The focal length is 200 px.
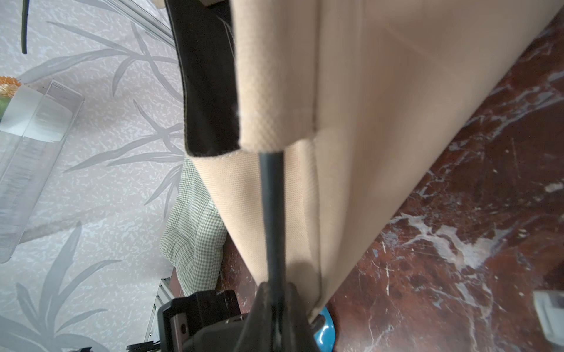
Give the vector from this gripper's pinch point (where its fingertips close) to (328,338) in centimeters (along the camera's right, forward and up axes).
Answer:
(6.2, 13.8, -12.7)

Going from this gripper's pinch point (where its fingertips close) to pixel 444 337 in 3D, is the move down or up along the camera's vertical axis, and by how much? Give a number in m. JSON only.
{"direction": "down", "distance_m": 0.083}

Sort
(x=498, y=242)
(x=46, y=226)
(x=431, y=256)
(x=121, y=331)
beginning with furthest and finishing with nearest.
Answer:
(x=121, y=331), (x=46, y=226), (x=431, y=256), (x=498, y=242)

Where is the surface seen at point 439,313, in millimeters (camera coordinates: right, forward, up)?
(151, 183, -118)

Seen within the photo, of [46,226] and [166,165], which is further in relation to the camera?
[166,165]

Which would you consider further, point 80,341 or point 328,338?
point 80,341

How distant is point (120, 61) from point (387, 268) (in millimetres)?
798

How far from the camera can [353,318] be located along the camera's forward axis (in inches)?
9.06

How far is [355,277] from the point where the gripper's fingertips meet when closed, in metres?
0.185

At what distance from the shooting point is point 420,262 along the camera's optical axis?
0.201m

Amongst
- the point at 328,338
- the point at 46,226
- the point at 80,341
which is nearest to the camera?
the point at 328,338

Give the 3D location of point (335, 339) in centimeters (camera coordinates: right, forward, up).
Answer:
(7.2, 23.7, -18.2)

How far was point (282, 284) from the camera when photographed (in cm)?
7.2

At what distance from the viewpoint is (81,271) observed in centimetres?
52.8

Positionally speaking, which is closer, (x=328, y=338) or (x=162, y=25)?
(x=328, y=338)

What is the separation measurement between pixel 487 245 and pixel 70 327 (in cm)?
85.3

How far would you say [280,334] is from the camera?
6.6 centimetres

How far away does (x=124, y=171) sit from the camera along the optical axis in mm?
589

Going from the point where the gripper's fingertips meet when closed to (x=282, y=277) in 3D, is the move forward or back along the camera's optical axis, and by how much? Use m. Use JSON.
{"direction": "back", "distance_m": 0.025}

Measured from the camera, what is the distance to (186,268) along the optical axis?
1.469 feet

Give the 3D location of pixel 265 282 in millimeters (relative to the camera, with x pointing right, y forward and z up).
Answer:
(-5, 91, -45)

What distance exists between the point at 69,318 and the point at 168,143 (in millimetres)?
506

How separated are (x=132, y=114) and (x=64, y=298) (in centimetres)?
49.0

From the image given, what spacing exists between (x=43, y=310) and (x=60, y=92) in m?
0.489

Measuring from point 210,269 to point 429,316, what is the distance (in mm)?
356

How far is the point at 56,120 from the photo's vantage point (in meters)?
0.415

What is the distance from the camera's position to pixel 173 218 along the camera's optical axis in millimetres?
631
